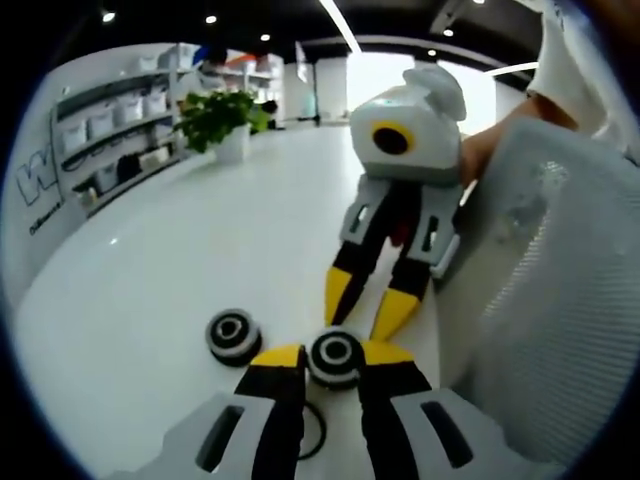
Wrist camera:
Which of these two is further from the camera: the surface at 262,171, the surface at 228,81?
surface at 228,81
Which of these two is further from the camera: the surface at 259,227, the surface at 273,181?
surface at 273,181
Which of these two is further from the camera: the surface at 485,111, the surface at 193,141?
surface at 485,111
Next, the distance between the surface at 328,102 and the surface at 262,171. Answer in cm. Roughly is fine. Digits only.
475
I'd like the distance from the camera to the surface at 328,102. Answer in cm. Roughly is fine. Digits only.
411
